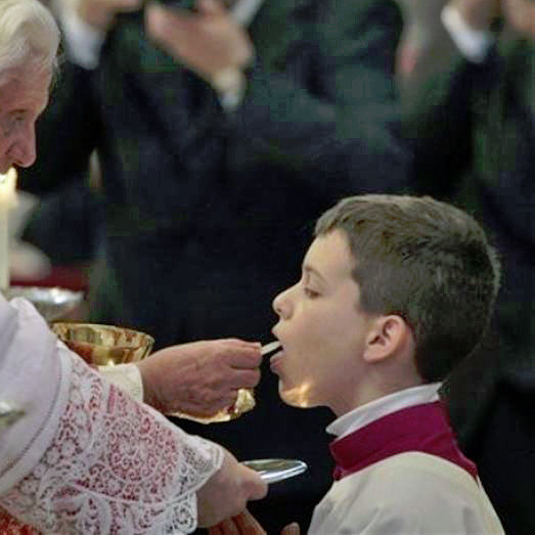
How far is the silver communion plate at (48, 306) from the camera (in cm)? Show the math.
Endpoints: (5, 294), (83, 297)
Real size ≈ 14.3 cm
Apparent size = √((83 - 5)² + (297 - 294)²) = 78 px
Focal length ≈ 4620 px
Distance from the camera = focal length · real size / apparent size = 4620 · 14.3 / 78 = 847.0 cm
